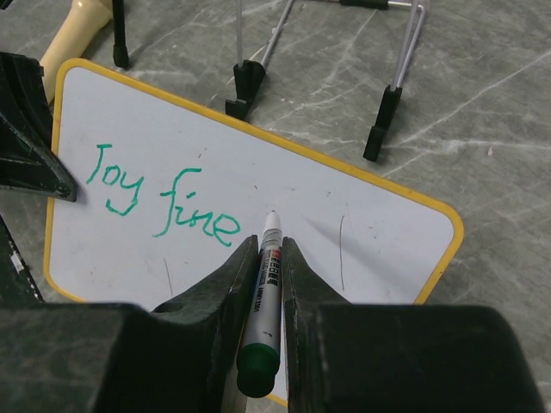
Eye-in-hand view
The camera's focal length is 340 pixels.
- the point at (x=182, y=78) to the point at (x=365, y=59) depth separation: 6 cm
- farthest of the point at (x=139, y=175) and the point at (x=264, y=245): the point at (x=139, y=175)
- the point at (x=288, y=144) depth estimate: 22 cm
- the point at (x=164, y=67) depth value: 42 cm
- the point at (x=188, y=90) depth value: 41 cm
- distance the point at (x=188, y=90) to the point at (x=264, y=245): 32 cm
